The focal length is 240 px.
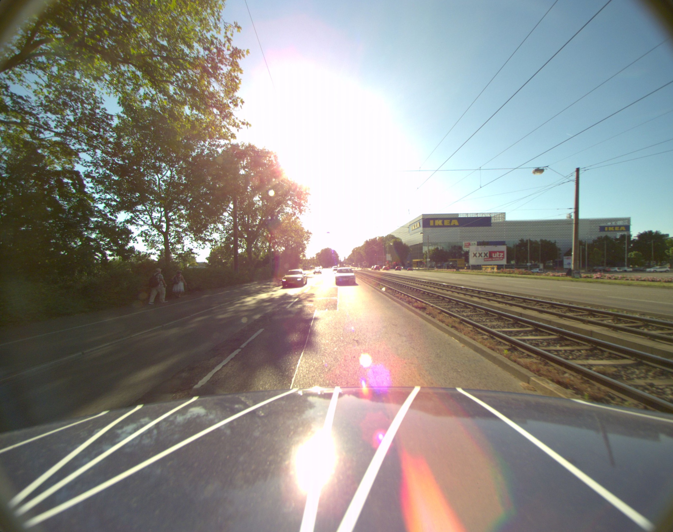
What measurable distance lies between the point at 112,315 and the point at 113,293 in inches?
50.5

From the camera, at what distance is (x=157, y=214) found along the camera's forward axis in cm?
1694

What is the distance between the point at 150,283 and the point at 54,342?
528 centimetres

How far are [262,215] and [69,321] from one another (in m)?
26.8

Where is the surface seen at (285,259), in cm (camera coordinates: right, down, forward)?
(-1138, -205, 5201)

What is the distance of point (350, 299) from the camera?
37.3ft

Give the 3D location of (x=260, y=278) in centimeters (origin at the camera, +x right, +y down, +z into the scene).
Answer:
(-972, 125, 2983)

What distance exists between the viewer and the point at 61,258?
8995 mm

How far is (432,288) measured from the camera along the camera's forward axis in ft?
54.7

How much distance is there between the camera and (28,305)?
7.18m

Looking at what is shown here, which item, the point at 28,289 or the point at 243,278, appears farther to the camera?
the point at 243,278

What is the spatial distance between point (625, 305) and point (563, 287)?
26.7 feet

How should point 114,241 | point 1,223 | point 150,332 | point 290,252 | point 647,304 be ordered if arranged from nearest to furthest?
point 150,332 → point 1,223 → point 647,304 → point 114,241 → point 290,252

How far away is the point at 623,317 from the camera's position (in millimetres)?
7413

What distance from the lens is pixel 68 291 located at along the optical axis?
29.1 ft

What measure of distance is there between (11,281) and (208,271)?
10501 mm

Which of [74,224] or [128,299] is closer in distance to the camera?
[74,224]

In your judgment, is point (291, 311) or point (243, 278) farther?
point (243, 278)

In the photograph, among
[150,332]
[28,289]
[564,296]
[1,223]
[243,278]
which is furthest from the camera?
[243,278]

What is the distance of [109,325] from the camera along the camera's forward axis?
7406 millimetres

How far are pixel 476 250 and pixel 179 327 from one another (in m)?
58.6

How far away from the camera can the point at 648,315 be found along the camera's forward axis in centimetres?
712

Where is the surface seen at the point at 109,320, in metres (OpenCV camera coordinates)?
(-7.72, 1.76, 7.99)
